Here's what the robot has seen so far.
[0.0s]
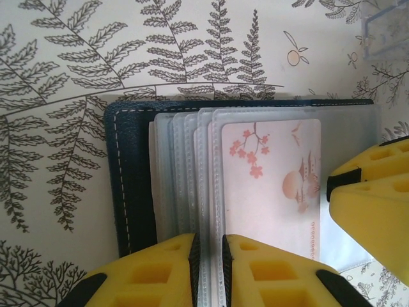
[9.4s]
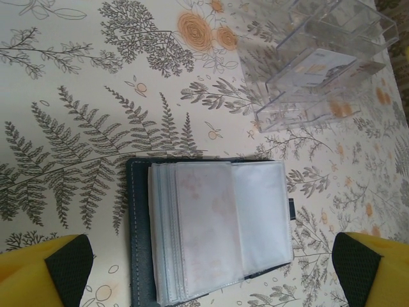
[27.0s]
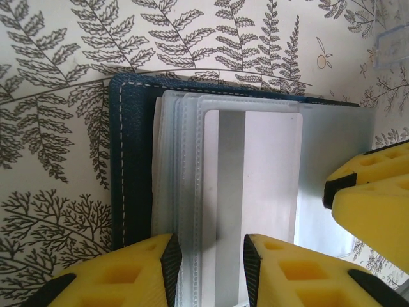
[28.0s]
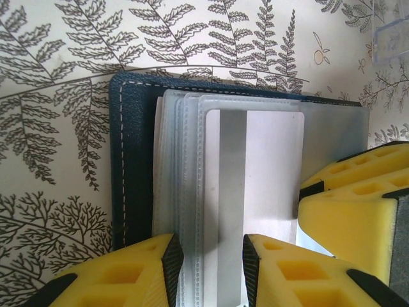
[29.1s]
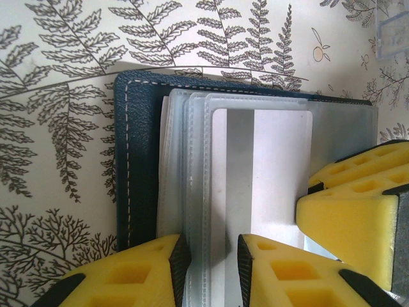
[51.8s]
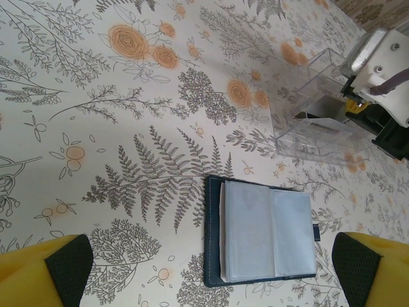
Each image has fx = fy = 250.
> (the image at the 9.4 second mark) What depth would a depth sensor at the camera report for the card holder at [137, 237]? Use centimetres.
16.4 centimeters or so.
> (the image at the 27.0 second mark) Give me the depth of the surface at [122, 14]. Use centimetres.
It's 8.1 centimeters away.
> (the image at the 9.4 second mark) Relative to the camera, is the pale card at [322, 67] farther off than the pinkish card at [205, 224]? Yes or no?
yes
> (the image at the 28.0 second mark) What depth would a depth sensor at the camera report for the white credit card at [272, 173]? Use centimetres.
10.9 centimeters from the camera.
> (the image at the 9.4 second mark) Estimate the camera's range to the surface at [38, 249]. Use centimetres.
Maybe 7.8 centimeters.
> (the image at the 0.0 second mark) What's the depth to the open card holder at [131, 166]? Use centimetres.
About 8.8 centimeters from the camera.
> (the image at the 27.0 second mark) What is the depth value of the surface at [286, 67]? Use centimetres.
Roughly 12.8 centimeters from the viewpoint.
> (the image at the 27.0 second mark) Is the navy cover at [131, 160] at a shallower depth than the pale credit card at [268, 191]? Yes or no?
yes
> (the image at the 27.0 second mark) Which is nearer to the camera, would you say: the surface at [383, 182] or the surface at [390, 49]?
The surface at [383, 182].
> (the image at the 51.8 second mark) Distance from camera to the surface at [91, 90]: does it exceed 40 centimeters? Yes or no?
no
